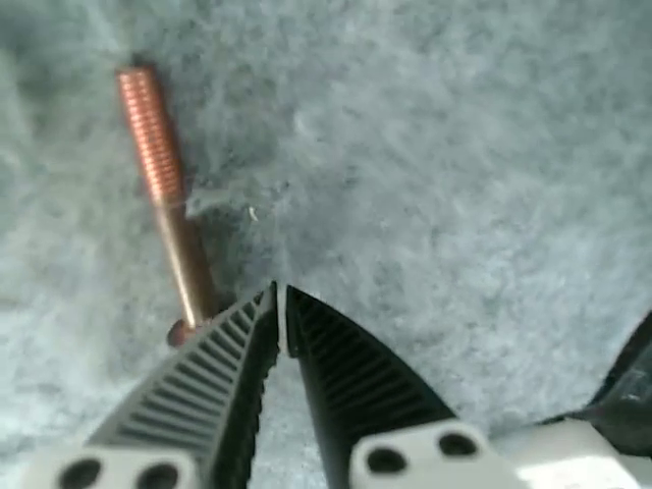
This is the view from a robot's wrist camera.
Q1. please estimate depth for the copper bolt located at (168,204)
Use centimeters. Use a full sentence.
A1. The copper bolt located at (168,204) has a depth from the camera of 12.2 cm.

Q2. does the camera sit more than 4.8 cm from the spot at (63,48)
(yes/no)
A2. Yes

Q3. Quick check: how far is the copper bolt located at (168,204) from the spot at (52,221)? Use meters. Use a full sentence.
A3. A string stretched from the copper bolt located at (168,204) to the spot at (52,221) would measure 0.032 m.

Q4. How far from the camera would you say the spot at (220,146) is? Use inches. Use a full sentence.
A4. Along the camera's viewing axis, the spot at (220,146) is 4.6 in out.

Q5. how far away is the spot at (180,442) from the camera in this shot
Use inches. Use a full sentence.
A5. The range from the camera to the spot at (180,442) is 3.1 in.

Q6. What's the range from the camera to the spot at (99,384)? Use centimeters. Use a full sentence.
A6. The distance from the camera to the spot at (99,384) is 15.9 cm.

